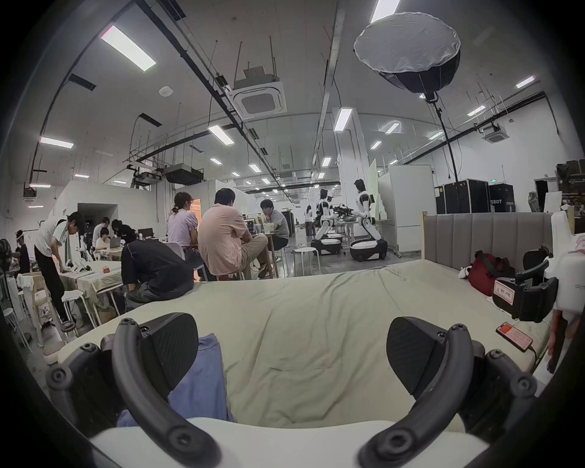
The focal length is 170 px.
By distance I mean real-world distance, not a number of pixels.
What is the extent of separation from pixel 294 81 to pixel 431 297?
5.264 m

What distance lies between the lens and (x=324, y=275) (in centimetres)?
110.4

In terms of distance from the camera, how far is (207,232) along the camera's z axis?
4.683 ft

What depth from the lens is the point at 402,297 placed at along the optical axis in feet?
2.121

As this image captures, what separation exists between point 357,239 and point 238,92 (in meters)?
3.827

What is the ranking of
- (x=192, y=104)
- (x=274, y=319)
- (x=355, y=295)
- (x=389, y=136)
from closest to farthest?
1. (x=274, y=319)
2. (x=355, y=295)
3. (x=192, y=104)
4. (x=389, y=136)

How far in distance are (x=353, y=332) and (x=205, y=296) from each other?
83.1 cm

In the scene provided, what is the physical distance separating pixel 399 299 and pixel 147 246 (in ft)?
4.947

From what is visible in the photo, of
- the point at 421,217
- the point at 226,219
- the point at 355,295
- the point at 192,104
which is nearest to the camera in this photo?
the point at 355,295

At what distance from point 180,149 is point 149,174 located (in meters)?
1.534

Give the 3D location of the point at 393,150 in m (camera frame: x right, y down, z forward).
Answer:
(3.998, -3.325, 5.621)

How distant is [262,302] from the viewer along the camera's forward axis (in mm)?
798

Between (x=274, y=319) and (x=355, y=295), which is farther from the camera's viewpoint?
(x=355, y=295)

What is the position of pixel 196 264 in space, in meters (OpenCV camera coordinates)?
(-1.044, 0.324, 1.685)

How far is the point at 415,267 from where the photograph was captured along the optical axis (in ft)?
3.146

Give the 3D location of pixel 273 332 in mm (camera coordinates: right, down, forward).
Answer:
(-69, 342, 542)

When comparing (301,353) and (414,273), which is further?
(414,273)

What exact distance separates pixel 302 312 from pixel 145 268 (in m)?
1.007

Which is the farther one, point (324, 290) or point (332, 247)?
point (332, 247)

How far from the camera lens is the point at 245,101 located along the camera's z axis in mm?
2493

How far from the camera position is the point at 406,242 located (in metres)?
2.847

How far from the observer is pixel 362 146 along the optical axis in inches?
206.04

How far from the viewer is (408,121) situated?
16.328 feet
